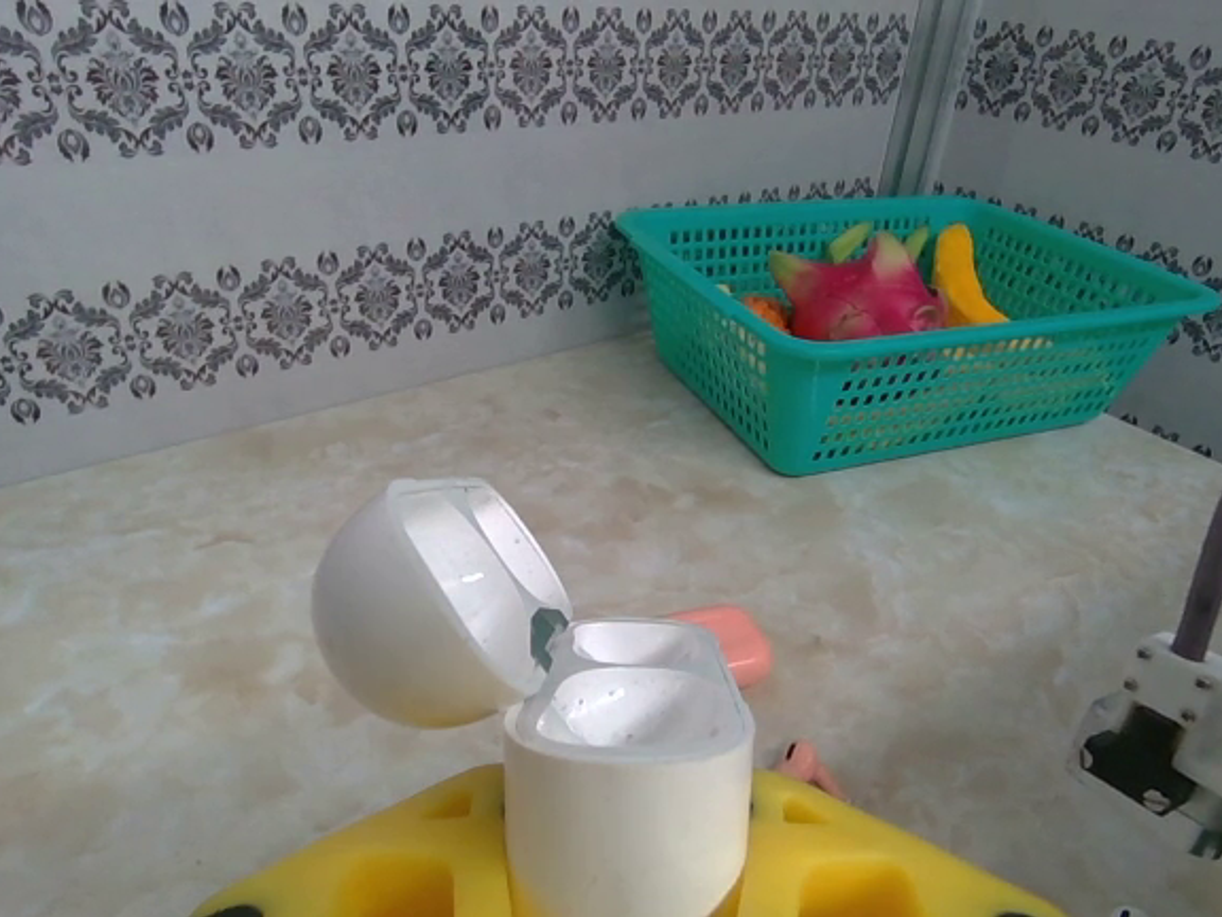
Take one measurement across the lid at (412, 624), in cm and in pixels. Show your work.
Physical size ≈ 2.5 cm
Edges: (339, 680), (531, 536)
Size in pixels = √((531 − 339)² + (680 − 536)²) = 240 px
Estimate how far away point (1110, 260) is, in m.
0.608
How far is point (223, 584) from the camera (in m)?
0.413
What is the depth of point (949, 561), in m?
0.464
